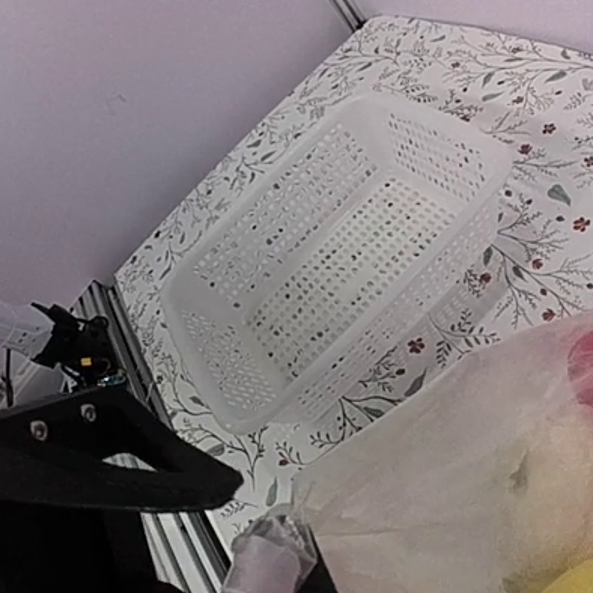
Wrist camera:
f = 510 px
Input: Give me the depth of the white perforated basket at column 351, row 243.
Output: about 59.8 cm
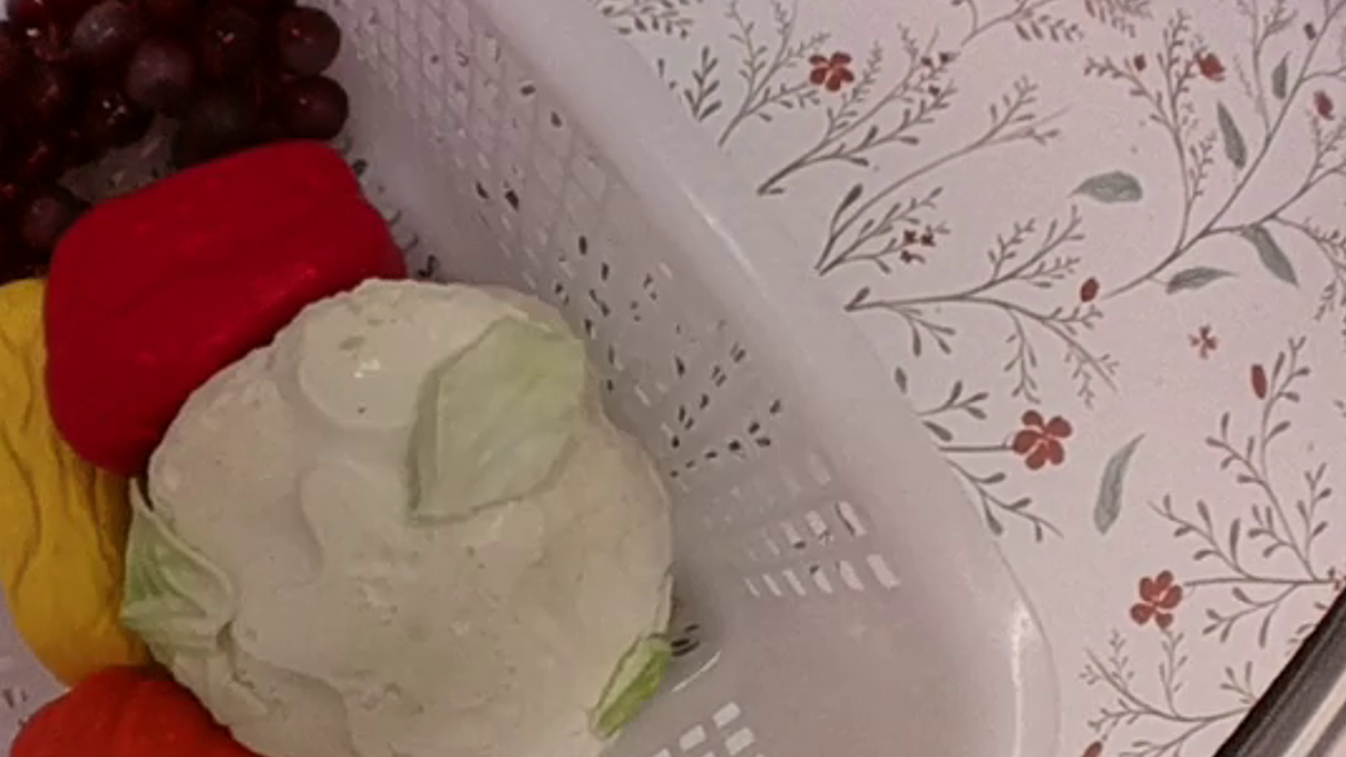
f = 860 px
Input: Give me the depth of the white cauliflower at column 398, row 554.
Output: about 15.2 cm
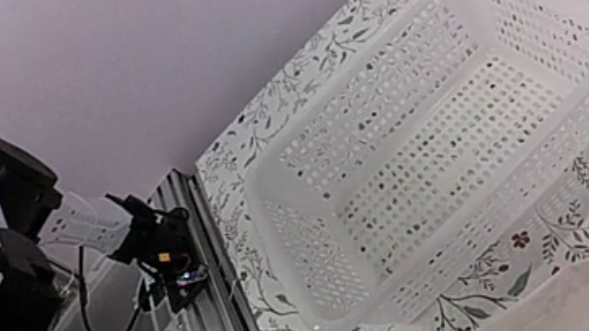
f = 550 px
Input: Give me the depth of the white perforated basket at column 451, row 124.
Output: about 59.4 cm
